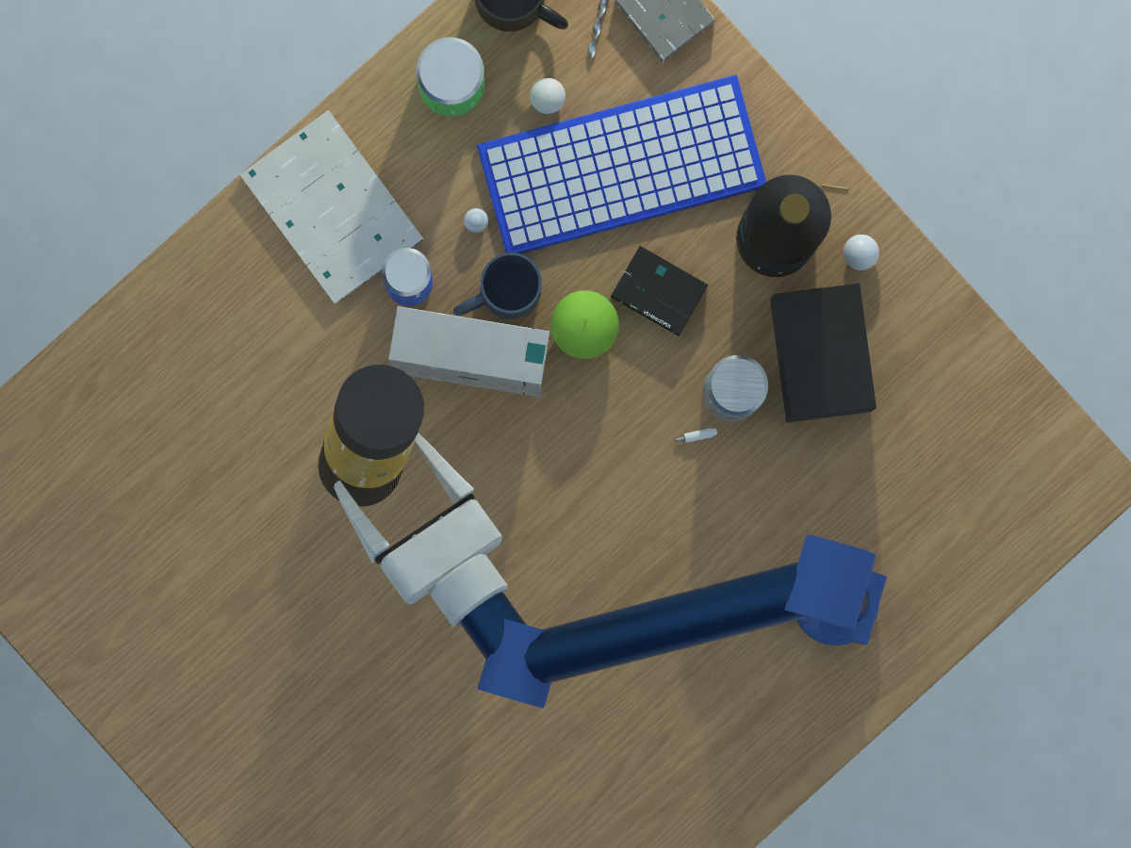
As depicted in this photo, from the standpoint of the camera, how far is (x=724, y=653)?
4553 mm

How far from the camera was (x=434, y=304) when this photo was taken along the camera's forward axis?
14.992 ft

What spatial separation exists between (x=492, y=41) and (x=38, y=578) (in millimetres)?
783

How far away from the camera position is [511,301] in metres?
4.57

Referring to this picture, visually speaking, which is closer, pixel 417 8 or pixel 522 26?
pixel 522 26

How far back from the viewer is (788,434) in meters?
4.57

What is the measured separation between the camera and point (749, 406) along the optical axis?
14.586 feet

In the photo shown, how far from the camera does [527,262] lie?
4517 millimetres

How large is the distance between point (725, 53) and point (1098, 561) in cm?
120.5

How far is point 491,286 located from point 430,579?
49.4 cm

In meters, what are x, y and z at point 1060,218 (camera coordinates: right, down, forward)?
(0.666, -0.277, 5.513)

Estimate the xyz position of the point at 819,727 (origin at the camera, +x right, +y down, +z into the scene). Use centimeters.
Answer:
(28.2, 33.7, 454.9)

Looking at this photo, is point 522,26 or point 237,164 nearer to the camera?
point 522,26

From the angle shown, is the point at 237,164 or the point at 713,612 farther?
the point at 237,164

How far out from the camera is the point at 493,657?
417.8cm

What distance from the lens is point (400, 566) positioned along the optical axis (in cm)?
418.8

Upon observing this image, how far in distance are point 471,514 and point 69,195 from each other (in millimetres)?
1459

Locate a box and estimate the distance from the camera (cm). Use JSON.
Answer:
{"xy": [468, 351], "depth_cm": 435.8}

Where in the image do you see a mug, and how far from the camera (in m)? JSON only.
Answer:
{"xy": [517, 14], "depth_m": 4.585}
